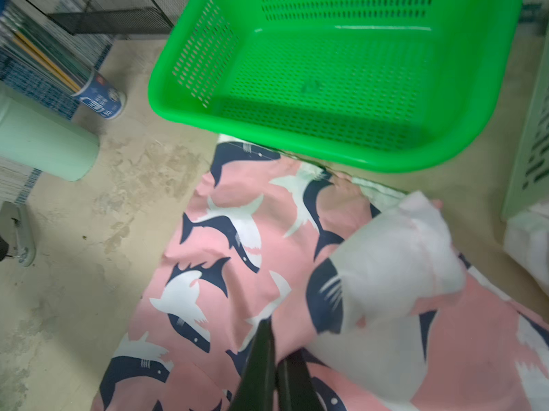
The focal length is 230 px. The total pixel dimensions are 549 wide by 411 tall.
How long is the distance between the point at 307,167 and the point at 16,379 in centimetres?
56.6

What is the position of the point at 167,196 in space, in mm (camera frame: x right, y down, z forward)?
(-177, -15, 383)

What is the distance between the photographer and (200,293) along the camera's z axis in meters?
0.30

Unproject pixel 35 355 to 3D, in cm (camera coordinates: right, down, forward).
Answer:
(-39.2, 23.0, 38.1)

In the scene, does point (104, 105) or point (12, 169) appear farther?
point (12, 169)

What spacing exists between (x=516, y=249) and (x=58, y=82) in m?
0.67

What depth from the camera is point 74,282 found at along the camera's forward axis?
0.40 metres

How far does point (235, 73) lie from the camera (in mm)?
400

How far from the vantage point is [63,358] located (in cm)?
36.0

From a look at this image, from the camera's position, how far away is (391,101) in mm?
290

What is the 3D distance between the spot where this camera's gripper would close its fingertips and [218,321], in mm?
213

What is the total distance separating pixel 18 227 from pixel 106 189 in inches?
8.69

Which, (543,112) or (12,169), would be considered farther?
(12,169)

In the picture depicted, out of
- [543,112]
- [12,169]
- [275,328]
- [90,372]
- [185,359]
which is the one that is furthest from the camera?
[12,169]

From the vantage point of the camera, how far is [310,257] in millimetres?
264

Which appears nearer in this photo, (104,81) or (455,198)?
(455,198)

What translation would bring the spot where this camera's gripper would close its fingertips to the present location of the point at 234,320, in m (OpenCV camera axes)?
(-0.048, 0.075, 0.175)

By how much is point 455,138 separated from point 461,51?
0.13 m

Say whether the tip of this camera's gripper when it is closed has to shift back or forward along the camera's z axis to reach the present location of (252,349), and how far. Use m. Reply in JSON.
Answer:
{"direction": "back", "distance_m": 0.018}

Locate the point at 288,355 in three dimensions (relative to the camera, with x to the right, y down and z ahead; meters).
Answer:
(0.004, 0.045, 0.074)

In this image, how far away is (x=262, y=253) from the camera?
28.7cm

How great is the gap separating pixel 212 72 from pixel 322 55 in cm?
17.6

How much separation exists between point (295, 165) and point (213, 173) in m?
0.13

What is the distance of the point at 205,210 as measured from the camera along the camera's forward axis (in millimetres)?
331

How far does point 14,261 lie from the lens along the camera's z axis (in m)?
0.47

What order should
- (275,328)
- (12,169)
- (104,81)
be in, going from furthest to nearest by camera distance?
1. (12,169)
2. (104,81)
3. (275,328)

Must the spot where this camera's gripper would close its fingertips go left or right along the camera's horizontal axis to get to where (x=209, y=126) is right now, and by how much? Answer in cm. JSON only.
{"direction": "left", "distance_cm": 7.3}
